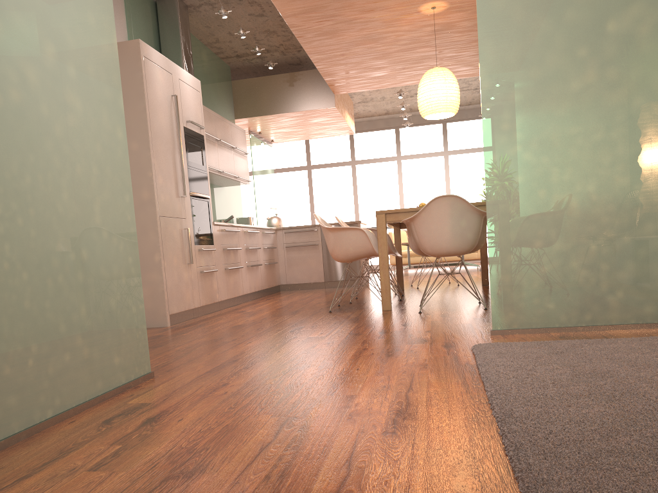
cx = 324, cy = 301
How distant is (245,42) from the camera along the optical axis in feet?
25.1

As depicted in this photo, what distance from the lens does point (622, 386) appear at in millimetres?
1812

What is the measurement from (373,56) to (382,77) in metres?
0.90

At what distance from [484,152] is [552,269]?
2.35ft

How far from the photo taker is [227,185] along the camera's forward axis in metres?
7.87

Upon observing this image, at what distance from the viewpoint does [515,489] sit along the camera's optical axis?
1177mm

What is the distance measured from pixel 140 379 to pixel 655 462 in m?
1.99

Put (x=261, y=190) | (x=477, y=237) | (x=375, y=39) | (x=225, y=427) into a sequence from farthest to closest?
(x=261, y=190) → (x=375, y=39) → (x=477, y=237) → (x=225, y=427)

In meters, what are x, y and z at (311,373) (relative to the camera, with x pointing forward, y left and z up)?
(2.44, 0.06, -0.31)

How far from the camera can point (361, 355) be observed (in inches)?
109

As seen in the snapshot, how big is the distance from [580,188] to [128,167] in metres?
2.23

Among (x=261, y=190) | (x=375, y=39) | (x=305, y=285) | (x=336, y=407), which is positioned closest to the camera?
(x=336, y=407)

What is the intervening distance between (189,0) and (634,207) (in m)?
5.41

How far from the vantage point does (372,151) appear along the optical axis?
498 inches

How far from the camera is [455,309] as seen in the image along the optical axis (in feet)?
14.3

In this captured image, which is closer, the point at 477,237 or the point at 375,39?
the point at 477,237

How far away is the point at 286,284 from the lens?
804cm

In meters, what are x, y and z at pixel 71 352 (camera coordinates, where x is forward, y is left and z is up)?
(2.06, 0.92, -0.19)

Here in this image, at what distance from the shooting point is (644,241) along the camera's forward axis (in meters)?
2.89

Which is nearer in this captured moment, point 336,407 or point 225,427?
point 225,427

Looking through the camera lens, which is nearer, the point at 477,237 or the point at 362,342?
the point at 362,342

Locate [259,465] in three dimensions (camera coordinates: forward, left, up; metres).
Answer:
(1.42, 0.16, -0.41)

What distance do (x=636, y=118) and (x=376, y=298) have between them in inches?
130
